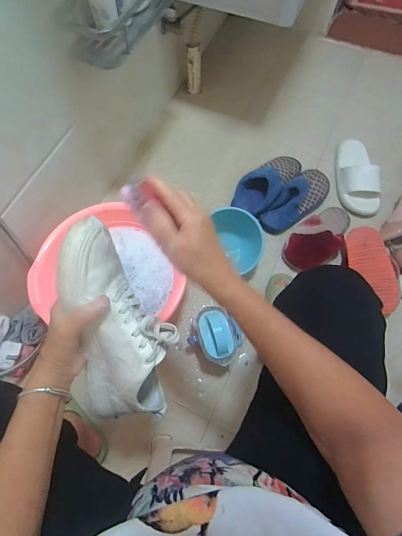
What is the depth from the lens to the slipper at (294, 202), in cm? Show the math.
Edges: (261, 225), (327, 177)
Actual span across the line of sight ≈ 24.7 cm
Span in the image = sqrt((327 - 261)^2 + (225 - 177)^2) = 82 px
Focal length ≈ 300 px
Depth = focal length * actual span / span in the image = 300 * 24.7 / 82 = 90.4 cm
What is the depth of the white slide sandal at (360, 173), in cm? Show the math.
Edges: (355, 139), (360, 216)
Actual span across the line of sight ≈ 23.8 cm
Span in the image = sqrt((360 - 355)^2 + (216 - 139)^2) = 77 px
Depth = focal length * actual span / span in the image = 300 * 23.8 / 77 = 92.7 cm
